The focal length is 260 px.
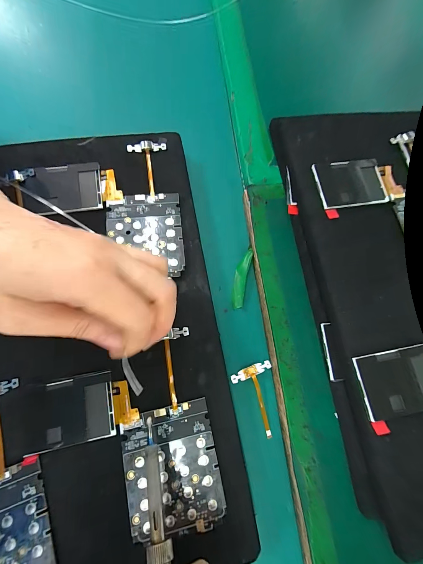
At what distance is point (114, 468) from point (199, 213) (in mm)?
228

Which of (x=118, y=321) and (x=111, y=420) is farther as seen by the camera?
(x=111, y=420)

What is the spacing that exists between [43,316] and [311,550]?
0.23 meters

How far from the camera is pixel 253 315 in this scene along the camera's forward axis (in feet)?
0.76

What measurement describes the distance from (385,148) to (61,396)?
34.6 cm

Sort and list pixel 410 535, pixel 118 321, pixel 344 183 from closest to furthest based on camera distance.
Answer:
pixel 118 321, pixel 410 535, pixel 344 183

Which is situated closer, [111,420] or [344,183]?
[111,420]

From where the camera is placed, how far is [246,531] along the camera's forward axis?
17.3 centimetres

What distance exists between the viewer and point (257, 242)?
0.770 ft

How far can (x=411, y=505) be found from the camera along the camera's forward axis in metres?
0.17

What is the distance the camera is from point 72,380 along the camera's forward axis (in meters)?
0.19

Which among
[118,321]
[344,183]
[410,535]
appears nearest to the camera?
[118,321]

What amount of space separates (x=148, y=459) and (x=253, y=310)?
13.7 centimetres

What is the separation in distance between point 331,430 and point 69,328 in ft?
0.65

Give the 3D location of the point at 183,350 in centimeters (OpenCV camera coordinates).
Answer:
(-2.2, 5.3, 19.8)

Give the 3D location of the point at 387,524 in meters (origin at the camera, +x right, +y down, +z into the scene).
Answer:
(0.118, 0.162, 0.171)

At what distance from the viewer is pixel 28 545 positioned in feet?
0.52

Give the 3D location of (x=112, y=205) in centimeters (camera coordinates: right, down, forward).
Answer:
(-8.5, -6.6, 22.1)

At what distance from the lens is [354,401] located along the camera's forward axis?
0.613ft

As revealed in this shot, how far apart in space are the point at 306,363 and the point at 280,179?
0.17 meters

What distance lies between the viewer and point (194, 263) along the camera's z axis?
0.22 metres

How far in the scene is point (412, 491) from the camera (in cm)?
17.2

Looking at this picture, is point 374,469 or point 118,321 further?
point 374,469
